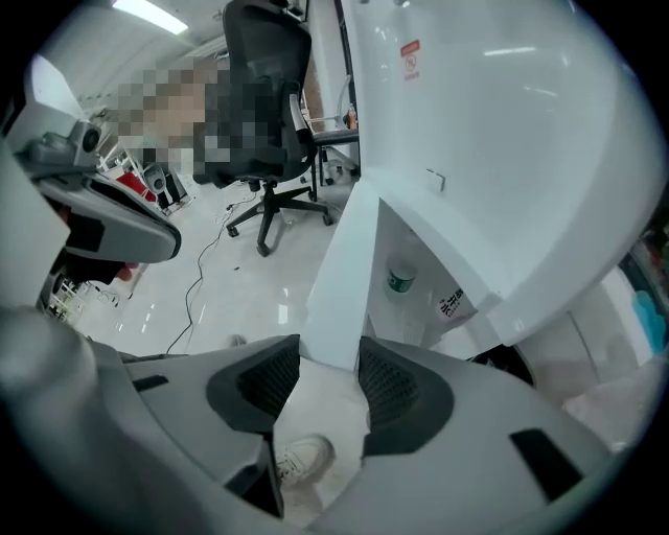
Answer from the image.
<question>Along the viewing direction, how far away is the spot at x=269, y=265? (in m) Roughly is fine. Format: JSON</question>
<answer>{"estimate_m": 0.71}</answer>
<question>Along the viewing direction, how far away is the spot at x=248, y=175? (in m) Roughly is fine. Format: JSON</question>
<answer>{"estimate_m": 0.53}</answer>
<question>Along the viewing direction, how far away is the spot at x=352, y=348? (in m) Roughly is fine. Format: JSON</question>
<answer>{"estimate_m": 0.09}</answer>
<question>Along the viewing direction, how far away is the small green-labelled container at x=399, y=279? (in m) Roughly is fine. Format: JSON</question>
<answer>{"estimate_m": 0.35}</answer>
<question>Along the viewing direction, how far away is the spot at x=261, y=224? (in m) Roughly is fine. Format: JSON</question>
<answer>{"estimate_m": 0.73}</answer>
<question>Along the viewing direction, how far away is the spot at x=420, y=272? (in m) Roughly is fine. Format: JSON</question>
<answer>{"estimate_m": 0.33}</answer>
<question>The spot at x=417, y=142 and the small green-labelled container at x=399, y=279: distance? (in m) Roughly is fine. Format: JSON</question>
<answer>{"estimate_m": 0.28}</answer>
